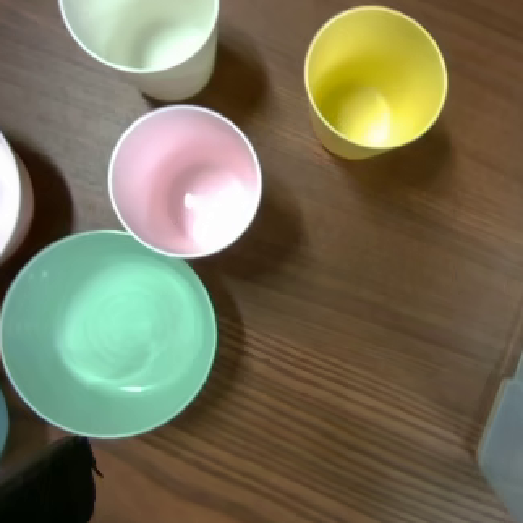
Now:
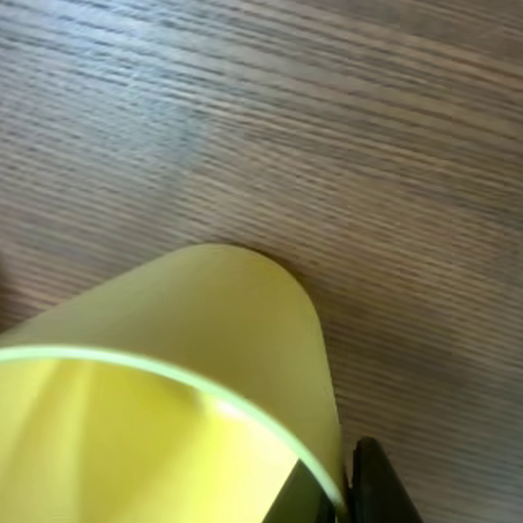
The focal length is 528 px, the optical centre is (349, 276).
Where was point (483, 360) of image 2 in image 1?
[468, 142]
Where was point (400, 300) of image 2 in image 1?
hidden
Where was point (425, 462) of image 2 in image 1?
[442, 192]
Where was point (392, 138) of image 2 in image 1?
hidden
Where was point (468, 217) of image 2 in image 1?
[463, 79]
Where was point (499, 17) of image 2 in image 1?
[474, 8]
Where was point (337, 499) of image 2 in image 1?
on the gripper
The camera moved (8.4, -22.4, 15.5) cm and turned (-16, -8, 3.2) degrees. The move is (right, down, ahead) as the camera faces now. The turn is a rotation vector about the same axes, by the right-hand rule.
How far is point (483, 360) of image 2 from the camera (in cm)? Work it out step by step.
Match in image 1: (468, 142)
Lens distortion: small
Corrected for the turn = (468, 142) rotated by (16, 8, -3.2) degrees = (556, -53)
Parallax in y = -53 - 360 = -413 px
Pixels from centre = -53 - 276 = -329 px
Depth = (focal length * move down - pixels from centre * move ahead) / parallax = (528 * (-22.4) - (-329) * 15.5) / (-413) = (-11827.2 - (-5099.5)) / (-413) = -6727.7 / (-413) = 16.3 cm
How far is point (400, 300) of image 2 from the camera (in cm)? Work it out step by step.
Match in image 1: hidden, so can't triangulate
Depth by eye ~ 15.6 cm
